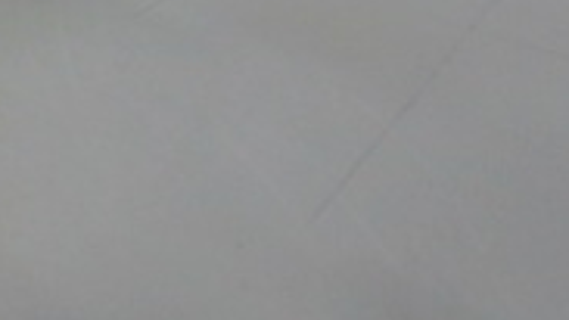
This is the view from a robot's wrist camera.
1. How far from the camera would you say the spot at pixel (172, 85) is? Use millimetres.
I'd estimate 239 mm.
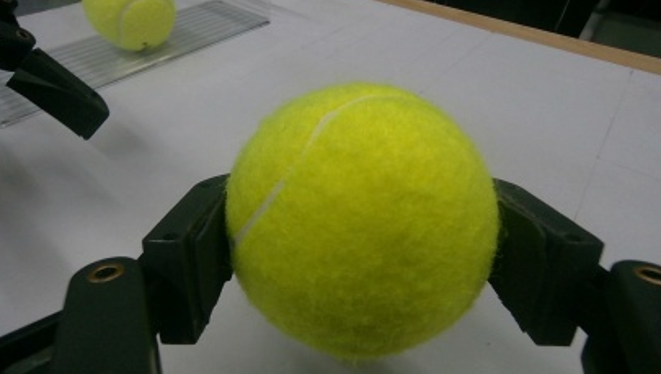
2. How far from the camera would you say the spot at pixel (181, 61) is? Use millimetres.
I'd estimate 292 mm.
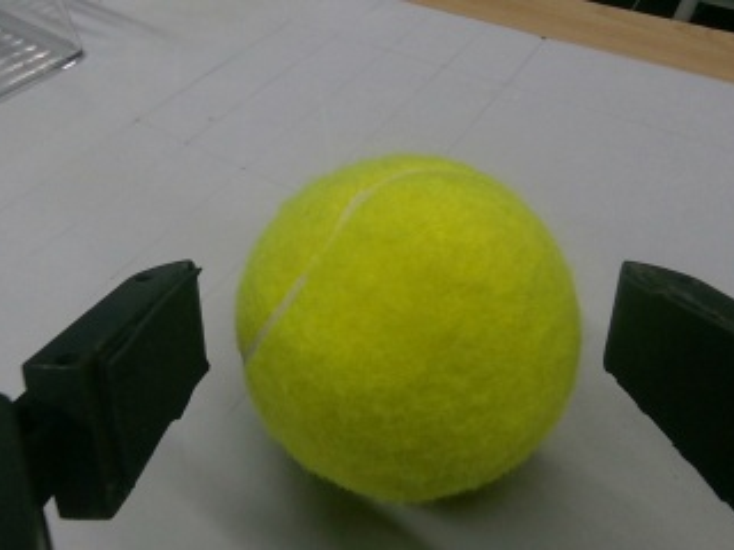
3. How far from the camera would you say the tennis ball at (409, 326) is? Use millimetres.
I'd estimate 72 mm.
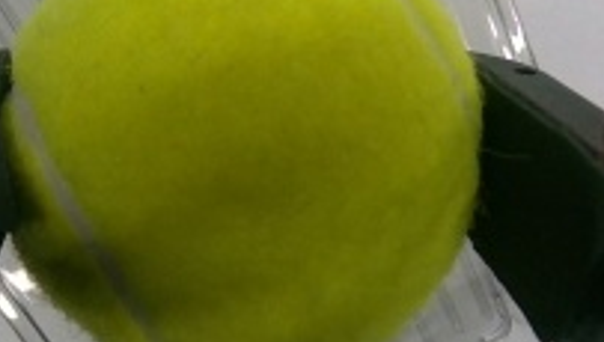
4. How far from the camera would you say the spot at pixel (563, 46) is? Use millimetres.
I'd estimate 188 mm.
